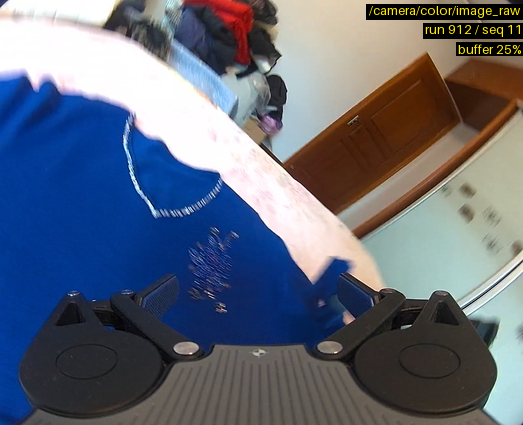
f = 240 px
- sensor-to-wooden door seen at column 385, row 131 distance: 2009 millimeters
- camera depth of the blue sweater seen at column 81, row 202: 182 millimeters
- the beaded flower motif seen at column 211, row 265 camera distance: 276 millimeters
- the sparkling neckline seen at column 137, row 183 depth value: 251 millimeters
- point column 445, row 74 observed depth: 1659 millimeters
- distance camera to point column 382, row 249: 1308 millimeters
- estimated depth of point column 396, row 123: 1964 millimeters
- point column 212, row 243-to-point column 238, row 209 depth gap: 89 millimeters
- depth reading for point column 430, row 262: 1019 millimeters
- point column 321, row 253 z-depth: 572 millimeters
